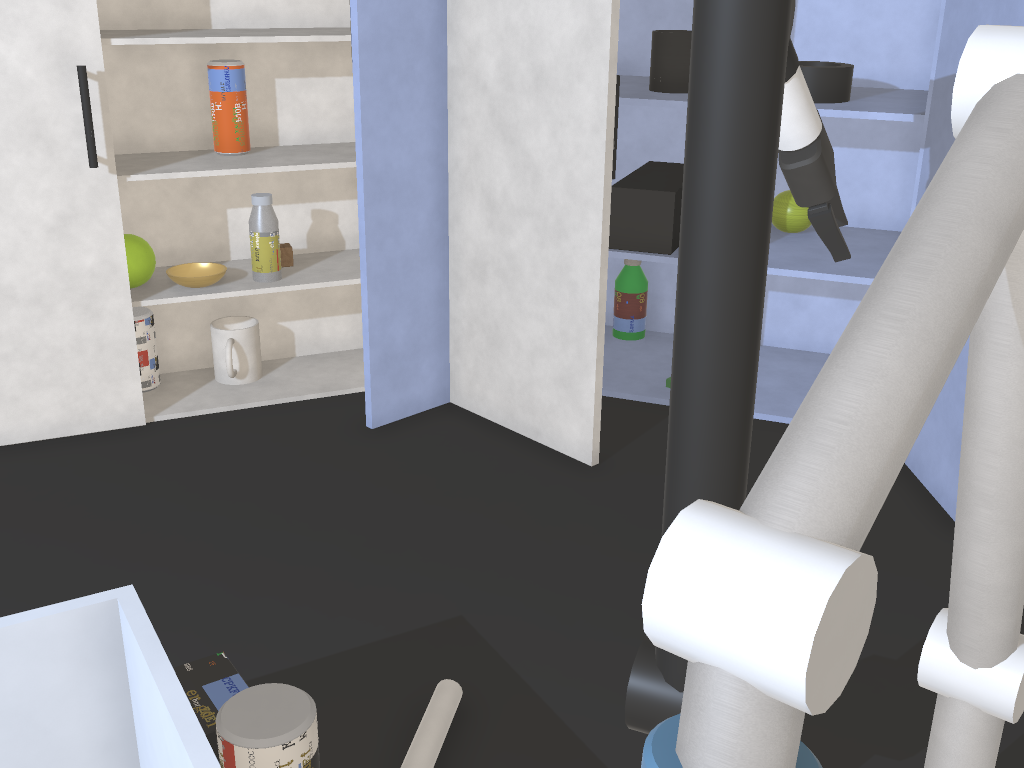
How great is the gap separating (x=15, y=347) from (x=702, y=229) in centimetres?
116.3

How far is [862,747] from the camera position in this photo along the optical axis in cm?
95.7

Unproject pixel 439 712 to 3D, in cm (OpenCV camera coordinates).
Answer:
(-6.3, 28.6, 95.4)

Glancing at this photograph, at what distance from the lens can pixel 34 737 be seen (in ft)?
2.51

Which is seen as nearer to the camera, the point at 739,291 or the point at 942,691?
the point at 739,291

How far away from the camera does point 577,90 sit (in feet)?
4.37

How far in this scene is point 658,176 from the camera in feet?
5.58

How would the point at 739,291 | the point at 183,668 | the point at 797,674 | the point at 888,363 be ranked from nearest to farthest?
1. the point at 797,674
2. the point at 888,363
3. the point at 739,291
4. the point at 183,668

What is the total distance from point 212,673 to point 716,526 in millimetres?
634

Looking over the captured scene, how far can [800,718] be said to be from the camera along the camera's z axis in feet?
1.37

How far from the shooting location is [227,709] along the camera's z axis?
32.37 inches

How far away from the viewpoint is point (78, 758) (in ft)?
2.58

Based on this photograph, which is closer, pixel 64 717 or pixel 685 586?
pixel 685 586

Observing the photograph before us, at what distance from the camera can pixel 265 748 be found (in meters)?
0.79

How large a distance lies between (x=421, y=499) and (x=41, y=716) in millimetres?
663

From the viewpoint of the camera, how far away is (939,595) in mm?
1189

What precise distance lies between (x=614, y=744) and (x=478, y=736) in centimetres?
11.9

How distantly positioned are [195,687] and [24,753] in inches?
6.28

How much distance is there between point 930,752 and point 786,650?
1.730ft

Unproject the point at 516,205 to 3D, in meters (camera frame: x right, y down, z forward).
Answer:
(0.006, -0.238, 1.463)

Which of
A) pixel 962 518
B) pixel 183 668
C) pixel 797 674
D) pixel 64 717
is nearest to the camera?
pixel 797 674

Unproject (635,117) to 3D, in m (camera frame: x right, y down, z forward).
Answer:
(0.211, -0.456, 1.875)
